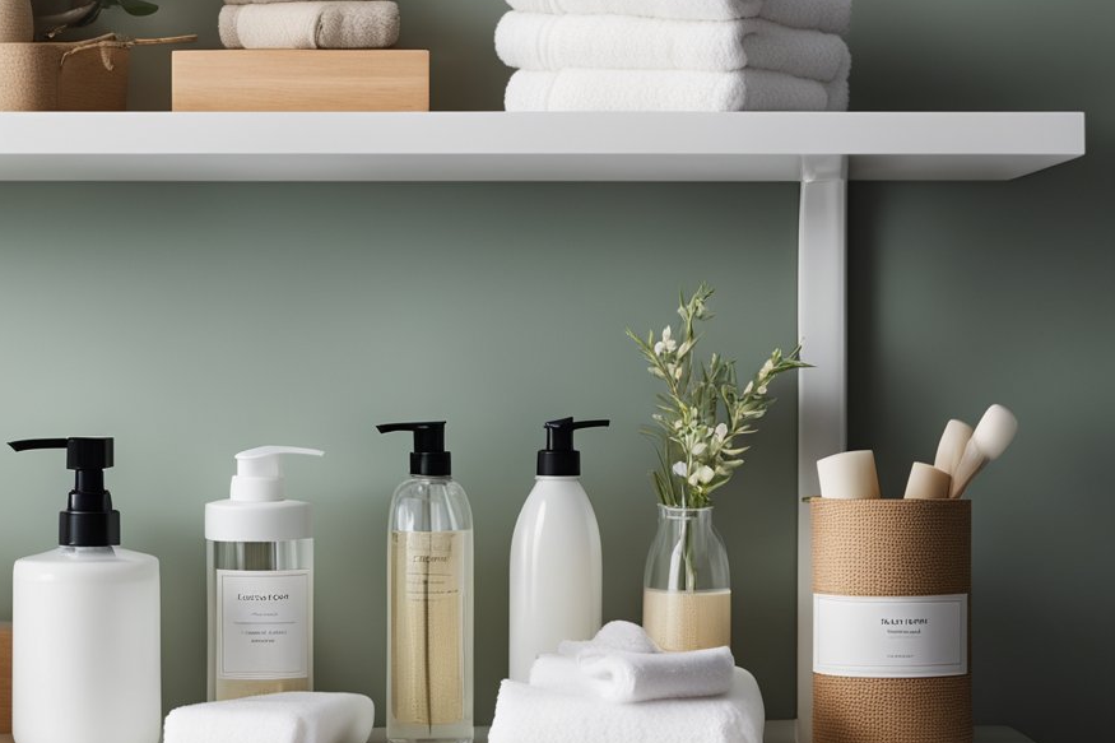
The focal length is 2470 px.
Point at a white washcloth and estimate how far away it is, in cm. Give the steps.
Location: (668, 45)
Edge pixels: (497, 36), (850, 51)
Size in the image = √((850 - 497)² + (51 - 36)²) = 353 px
Actual size ≈ 19.8 cm
Depth = focal length · actual size / size in the image = 2470 · 19.8 / 353 = 138.5 cm
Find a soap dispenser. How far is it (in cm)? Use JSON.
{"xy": [431, 600], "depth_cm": 144.1}
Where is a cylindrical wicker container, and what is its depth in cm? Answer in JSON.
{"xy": [891, 631], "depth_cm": 137.9}
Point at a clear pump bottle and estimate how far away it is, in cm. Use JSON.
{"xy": [87, 630], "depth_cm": 138.9}
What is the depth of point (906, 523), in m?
1.377
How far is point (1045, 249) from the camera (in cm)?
153.4
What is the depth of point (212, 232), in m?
1.537
